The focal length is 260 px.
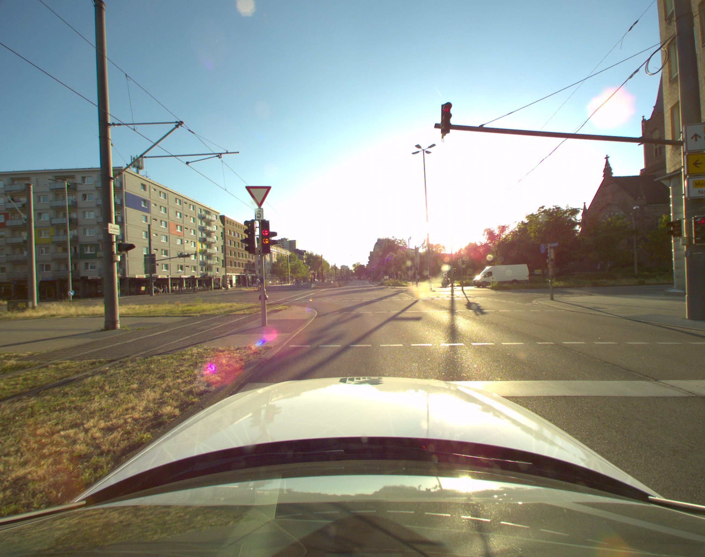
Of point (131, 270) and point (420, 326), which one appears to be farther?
point (131, 270)

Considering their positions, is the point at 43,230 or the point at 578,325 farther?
the point at 43,230

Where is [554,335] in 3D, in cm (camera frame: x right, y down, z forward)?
(499, 146, 668)

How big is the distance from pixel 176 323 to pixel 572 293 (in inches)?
1036

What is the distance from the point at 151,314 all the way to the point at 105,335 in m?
4.60

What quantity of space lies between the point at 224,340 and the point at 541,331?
845cm

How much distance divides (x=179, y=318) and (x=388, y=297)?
13319 mm

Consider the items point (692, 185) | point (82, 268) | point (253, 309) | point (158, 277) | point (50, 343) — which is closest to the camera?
point (50, 343)

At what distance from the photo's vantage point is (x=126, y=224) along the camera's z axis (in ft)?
143

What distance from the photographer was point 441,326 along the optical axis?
8.16 meters

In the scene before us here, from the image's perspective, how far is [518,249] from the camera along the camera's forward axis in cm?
5936

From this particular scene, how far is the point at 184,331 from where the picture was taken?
856cm

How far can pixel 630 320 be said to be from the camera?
8944 millimetres

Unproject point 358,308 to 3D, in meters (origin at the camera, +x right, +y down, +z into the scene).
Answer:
(0.07, 1.57, 13.28)

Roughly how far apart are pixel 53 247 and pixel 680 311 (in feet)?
231

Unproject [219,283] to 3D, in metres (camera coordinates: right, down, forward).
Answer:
(-37.53, 1.69, 71.76)

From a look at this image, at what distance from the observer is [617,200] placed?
216 feet

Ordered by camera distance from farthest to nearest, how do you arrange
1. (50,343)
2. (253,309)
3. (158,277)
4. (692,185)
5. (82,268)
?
(158,277)
(82,268)
(253,309)
(692,185)
(50,343)

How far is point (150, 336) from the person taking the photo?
8040mm

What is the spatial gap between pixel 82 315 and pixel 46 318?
1.20 meters

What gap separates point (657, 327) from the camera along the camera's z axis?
7.59 m

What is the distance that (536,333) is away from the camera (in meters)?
6.93

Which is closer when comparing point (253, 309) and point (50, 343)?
point (50, 343)
